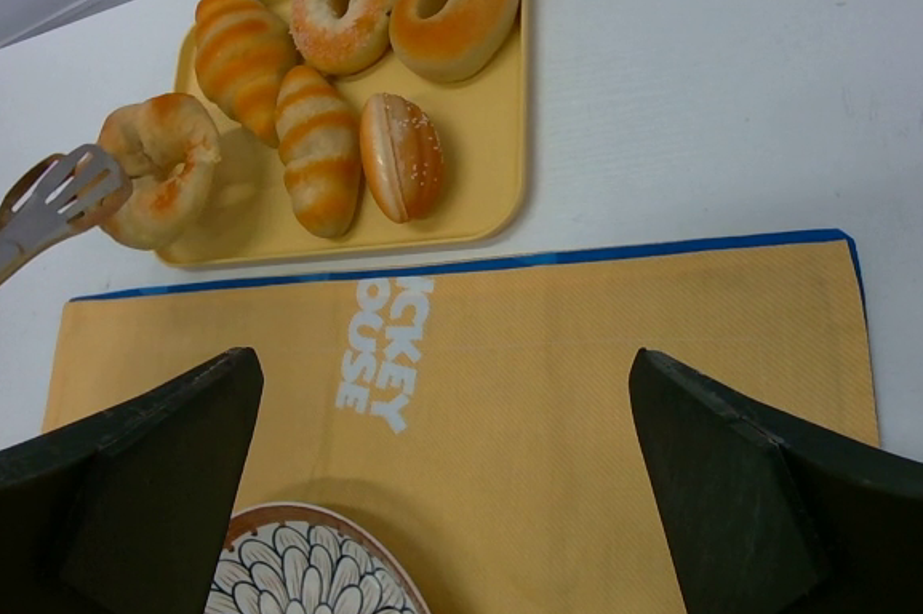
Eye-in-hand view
<question>My fingers vs the flat yellow tray near [487, 133]: how far apart, left to right?
a: 0.03m to the right
b: 0.03m to the left</question>
<answer>a: 0.03m to the right</answer>
<question>How far does the arm still need to advance before the fingertips are even with the small split roll near [402, 154]?
a: 0.05m
b: 0.02m
c: 0.21m
d: 0.10m</question>
<answer>c: 0.21m</answer>
<question>Ignoring left-right and up-down, how far ahead of the fingers along the gripper's axis is the flat yellow tray near [487, 133]?
a: 0.16m
b: 0.24m
c: 0.10m</question>
<answer>b: 0.24m</answer>
